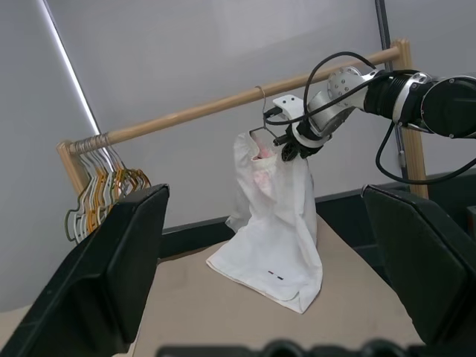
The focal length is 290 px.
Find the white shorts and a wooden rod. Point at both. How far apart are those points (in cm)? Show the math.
White shorts: pixel (274, 223), depth: about 64.7 cm
Wooden rod: pixel (186, 116), depth: about 64.7 cm
Offset in the image plane: about 30.8 cm
Depth offset = 64.7 - 64.7 = 0.0 cm
Distance = sqrt(offset in the image plane^2 + depth offset^2) = sqrt(30.8^2 + 0.0^2) = 30.8 cm
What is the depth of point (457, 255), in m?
0.062
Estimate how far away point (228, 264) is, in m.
0.589
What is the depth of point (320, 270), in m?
0.478
